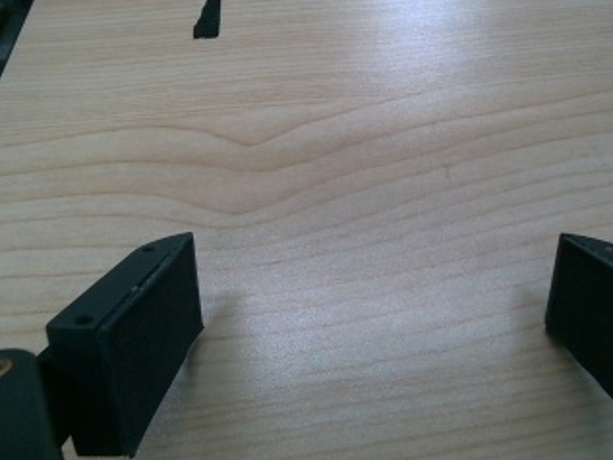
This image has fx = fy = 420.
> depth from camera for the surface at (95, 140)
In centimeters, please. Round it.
14 centimeters.
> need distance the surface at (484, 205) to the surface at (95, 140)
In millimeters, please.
123 millimeters.
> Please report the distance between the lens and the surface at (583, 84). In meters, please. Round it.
0.13 meters.
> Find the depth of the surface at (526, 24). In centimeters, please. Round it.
15 centimeters.
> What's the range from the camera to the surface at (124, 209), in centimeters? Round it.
13 centimeters.
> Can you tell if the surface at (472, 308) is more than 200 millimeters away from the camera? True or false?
False.
